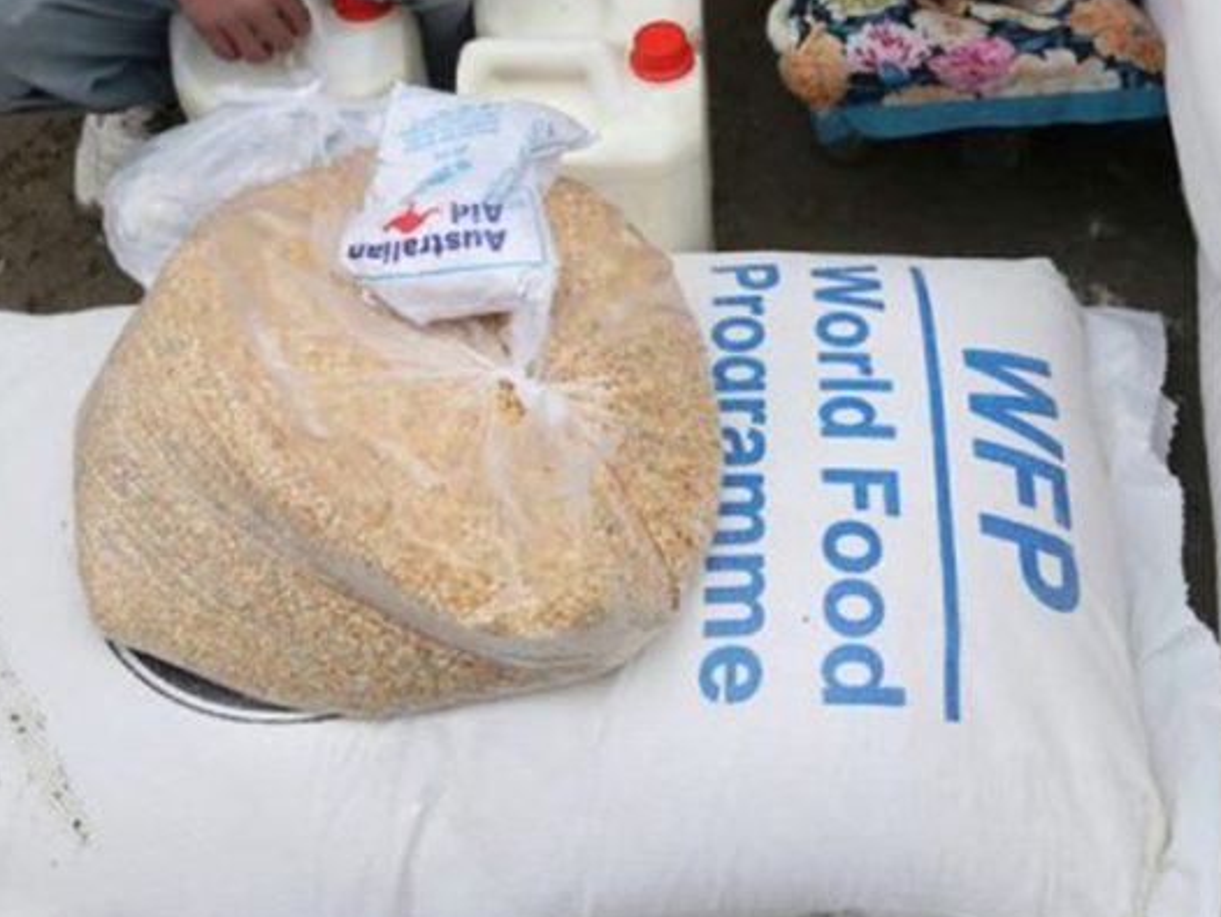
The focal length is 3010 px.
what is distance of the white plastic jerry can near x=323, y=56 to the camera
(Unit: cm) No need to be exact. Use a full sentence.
Measured from the camera, the white plastic jerry can near x=323, y=56 is 262 centimetres away.
